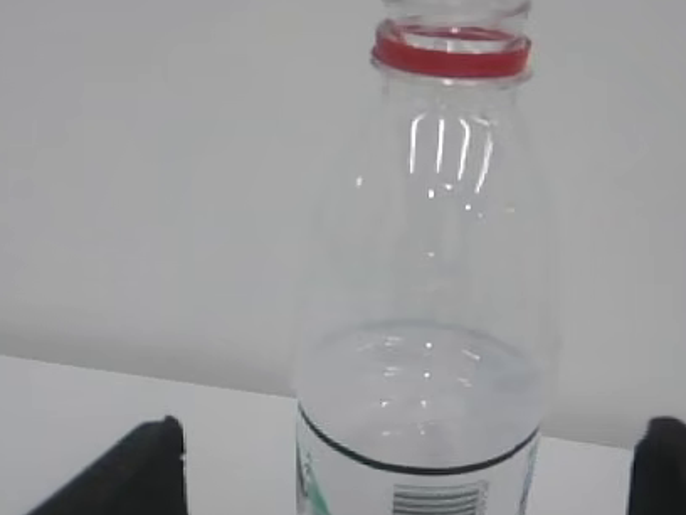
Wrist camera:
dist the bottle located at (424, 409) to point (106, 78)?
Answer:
It comes to 26.9 cm.
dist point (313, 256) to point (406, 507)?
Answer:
It comes to 22.6 cm.
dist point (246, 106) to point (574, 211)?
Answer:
It comes to 15.5 cm.
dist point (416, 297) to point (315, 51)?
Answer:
It comes to 21.0 cm.
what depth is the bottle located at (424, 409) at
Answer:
Around 17.9 cm.
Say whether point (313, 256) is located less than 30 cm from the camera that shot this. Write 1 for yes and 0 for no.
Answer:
0
